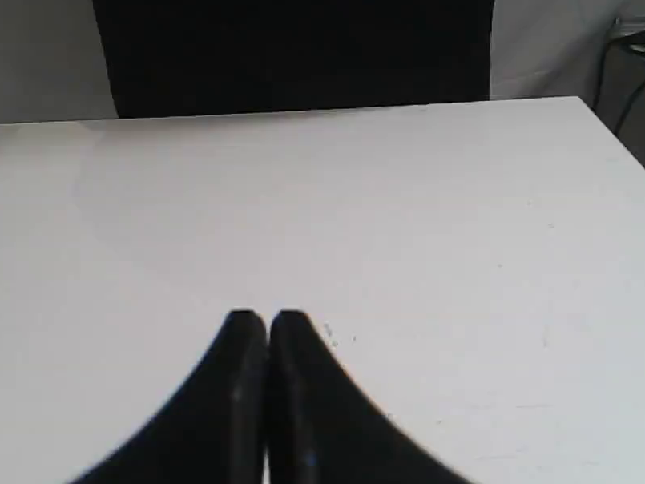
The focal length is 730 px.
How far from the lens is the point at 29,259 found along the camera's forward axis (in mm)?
445

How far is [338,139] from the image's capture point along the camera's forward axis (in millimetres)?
576

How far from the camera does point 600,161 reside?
1.745 ft

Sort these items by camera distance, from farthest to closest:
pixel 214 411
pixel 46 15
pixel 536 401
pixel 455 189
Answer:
pixel 46 15
pixel 455 189
pixel 536 401
pixel 214 411

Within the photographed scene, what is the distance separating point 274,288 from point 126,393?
4.05 inches

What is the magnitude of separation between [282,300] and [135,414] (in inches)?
4.07

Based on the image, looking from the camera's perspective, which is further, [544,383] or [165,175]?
[165,175]

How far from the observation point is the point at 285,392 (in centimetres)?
9.1

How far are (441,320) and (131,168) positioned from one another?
27.4 centimetres

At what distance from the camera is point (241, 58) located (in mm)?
589

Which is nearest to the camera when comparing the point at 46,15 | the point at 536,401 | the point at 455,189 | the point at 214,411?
the point at 214,411

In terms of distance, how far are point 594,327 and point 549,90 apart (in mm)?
609

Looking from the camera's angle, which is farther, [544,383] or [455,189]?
[455,189]

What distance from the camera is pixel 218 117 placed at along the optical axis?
619 millimetres

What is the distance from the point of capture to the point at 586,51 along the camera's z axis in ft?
3.010

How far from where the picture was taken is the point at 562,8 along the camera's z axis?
0.865 metres

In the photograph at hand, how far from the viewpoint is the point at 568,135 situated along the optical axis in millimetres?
567

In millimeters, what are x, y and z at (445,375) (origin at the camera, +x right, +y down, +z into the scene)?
(58, 63, 360)

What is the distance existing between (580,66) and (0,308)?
770 mm

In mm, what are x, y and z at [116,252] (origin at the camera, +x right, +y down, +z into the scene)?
(-129, 7, 449)

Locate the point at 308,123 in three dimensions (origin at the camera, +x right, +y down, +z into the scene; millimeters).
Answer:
(-12, -99, 601)

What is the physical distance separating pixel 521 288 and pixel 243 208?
0.184 metres

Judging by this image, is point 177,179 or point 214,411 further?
point 177,179
